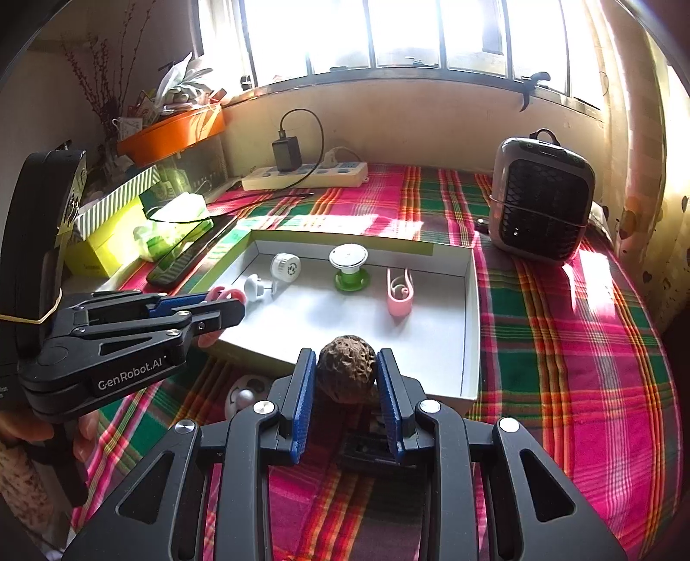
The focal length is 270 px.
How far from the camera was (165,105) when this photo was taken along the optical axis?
0.339 m

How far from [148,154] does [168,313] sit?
0.488 metres

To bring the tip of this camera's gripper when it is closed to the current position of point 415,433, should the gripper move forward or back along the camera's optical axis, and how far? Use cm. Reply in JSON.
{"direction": "back", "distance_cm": 5.8}

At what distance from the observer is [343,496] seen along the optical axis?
0.399 feet

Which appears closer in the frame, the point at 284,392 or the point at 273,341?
the point at 284,392

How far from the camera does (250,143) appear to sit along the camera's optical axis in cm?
55.2

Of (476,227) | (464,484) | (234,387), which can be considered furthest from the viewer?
(476,227)

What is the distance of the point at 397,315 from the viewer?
215mm

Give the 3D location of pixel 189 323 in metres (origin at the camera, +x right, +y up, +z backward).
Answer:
(-0.081, -0.018, -0.124)

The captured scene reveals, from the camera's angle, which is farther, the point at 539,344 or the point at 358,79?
the point at 358,79

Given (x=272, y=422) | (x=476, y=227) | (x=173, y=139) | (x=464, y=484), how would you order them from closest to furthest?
(x=464, y=484)
(x=272, y=422)
(x=476, y=227)
(x=173, y=139)

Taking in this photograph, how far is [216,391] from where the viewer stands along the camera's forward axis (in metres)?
0.182

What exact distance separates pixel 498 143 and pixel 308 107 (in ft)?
1.310

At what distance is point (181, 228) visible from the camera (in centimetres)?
36.0

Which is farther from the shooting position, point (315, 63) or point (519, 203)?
point (315, 63)

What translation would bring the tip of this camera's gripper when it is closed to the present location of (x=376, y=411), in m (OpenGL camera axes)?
(0.021, -0.043, -0.031)

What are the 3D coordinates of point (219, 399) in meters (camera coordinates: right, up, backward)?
(-0.095, -0.085, -0.177)

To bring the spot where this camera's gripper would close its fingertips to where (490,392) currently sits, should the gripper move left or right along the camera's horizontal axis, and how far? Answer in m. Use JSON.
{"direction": "right", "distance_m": 0.103}

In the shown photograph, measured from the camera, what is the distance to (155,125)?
34.9 cm

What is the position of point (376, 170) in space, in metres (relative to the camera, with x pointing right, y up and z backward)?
(0.067, 0.238, -0.492)

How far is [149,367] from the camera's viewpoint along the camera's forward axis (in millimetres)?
86

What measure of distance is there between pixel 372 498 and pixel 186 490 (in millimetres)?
118

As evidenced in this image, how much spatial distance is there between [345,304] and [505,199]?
195mm

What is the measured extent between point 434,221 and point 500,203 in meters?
0.099

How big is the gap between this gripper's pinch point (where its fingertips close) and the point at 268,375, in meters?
0.079

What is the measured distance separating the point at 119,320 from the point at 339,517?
0.589 feet

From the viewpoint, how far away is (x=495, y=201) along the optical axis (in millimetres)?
240
